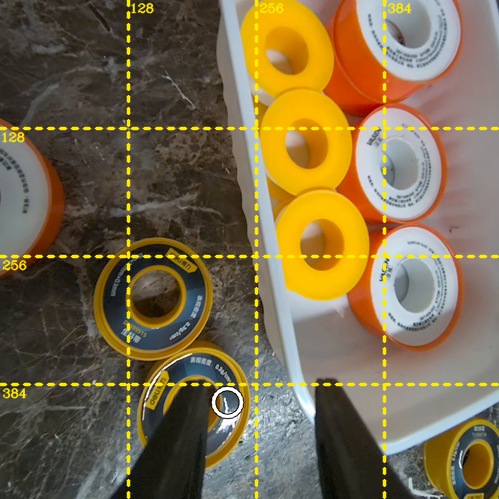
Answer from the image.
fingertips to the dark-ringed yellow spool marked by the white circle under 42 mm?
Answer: Nope
